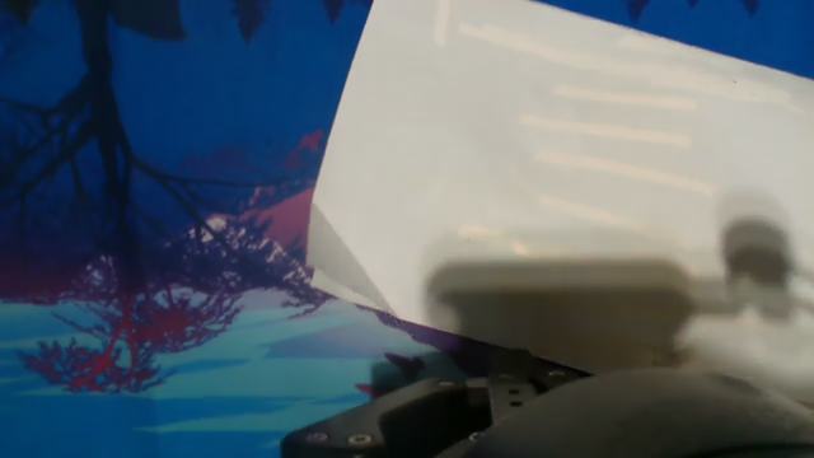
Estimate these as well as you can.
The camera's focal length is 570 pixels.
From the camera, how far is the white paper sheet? Approx. 231 millimeters
